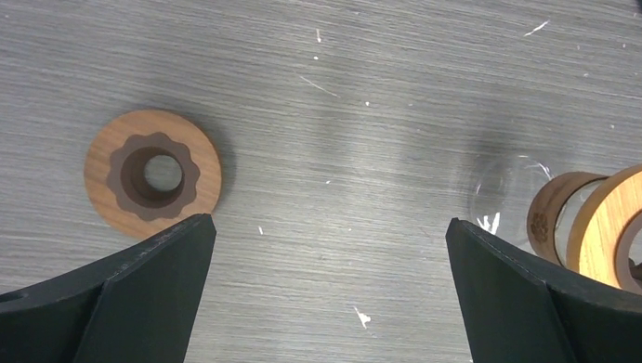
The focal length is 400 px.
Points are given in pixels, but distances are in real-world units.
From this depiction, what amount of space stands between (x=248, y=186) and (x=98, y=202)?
11.1 cm

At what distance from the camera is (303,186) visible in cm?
33.8

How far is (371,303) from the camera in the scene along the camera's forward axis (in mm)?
357

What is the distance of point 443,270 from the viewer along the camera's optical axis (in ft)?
1.172

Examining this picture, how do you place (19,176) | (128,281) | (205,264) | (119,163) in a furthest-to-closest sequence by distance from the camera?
(19,176), (119,163), (205,264), (128,281)

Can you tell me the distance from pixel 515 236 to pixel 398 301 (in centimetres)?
12.1

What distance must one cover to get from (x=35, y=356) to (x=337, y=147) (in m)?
0.284

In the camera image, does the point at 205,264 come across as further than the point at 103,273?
Yes

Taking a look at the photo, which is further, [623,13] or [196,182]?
[623,13]

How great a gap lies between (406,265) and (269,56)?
0.697ft

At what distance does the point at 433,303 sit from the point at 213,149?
0.768 ft

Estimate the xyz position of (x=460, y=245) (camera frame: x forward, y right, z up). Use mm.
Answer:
(132, 46, -21)

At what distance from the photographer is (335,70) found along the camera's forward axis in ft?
1.074

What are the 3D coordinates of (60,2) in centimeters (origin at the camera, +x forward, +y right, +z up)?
(30.7, -19.7, 13.6)

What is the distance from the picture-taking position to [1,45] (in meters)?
0.309

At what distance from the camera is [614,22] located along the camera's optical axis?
33.7 cm

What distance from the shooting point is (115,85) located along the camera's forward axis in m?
0.318

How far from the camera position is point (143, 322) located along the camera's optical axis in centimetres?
9.7

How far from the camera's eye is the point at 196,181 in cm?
30.5

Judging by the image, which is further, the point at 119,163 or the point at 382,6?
the point at 382,6

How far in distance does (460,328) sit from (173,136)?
0.299 meters

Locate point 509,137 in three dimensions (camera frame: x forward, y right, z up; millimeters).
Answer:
(345, 165, 38)

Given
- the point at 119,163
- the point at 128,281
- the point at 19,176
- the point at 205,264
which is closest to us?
the point at 128,281
